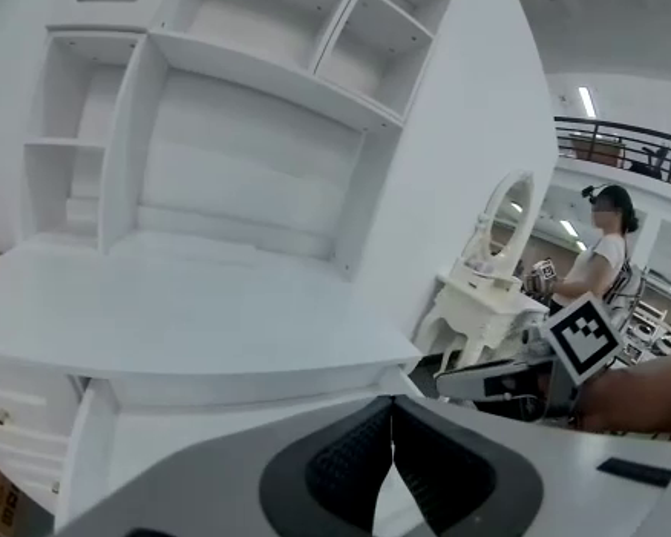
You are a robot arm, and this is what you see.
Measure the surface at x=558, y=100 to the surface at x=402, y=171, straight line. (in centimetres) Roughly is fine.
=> 552
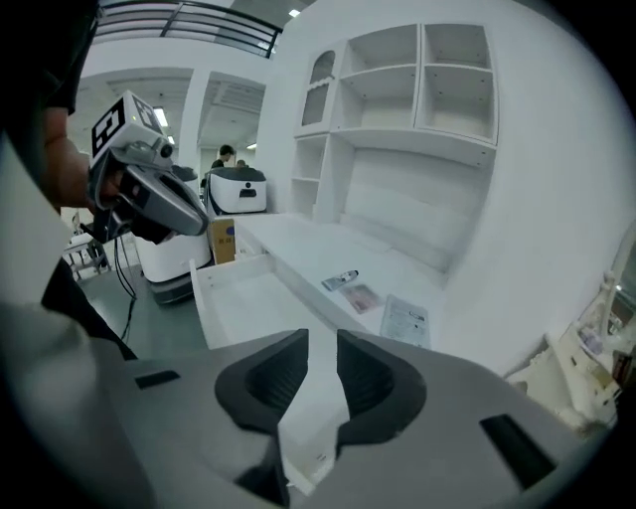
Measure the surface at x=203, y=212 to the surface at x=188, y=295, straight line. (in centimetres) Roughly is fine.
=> 145
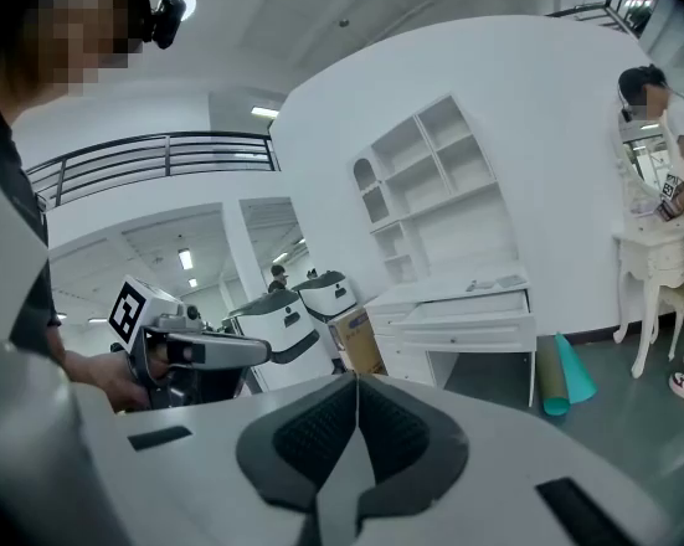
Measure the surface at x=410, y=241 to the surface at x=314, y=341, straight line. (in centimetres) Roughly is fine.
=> 113
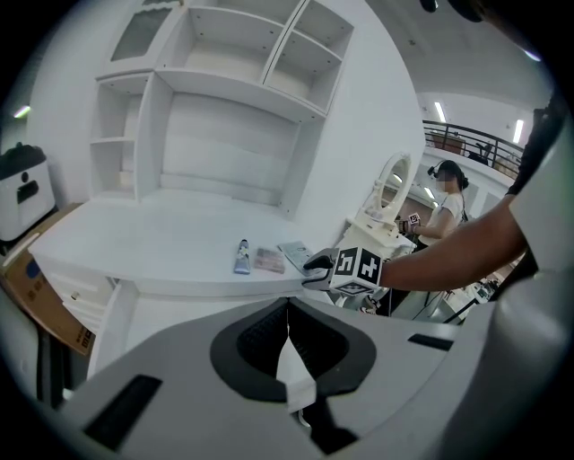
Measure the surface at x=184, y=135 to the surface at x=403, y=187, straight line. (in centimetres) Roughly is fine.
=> 203
